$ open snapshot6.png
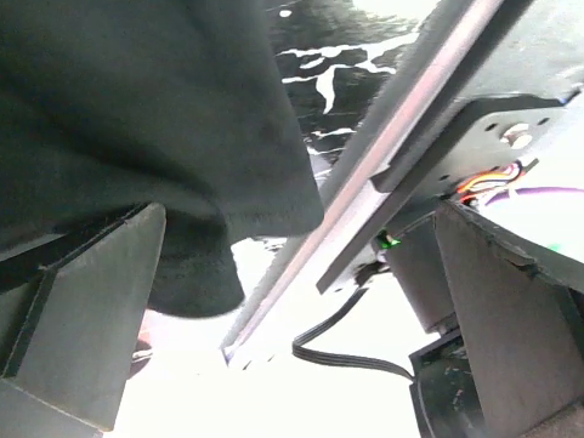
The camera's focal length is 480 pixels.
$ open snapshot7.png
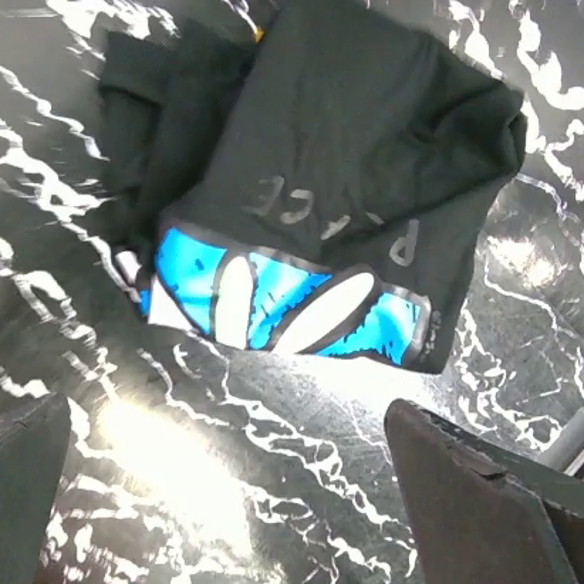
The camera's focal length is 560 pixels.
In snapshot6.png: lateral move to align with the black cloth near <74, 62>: 0.052 m left.
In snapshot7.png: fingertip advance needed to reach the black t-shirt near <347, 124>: 0.245 m.
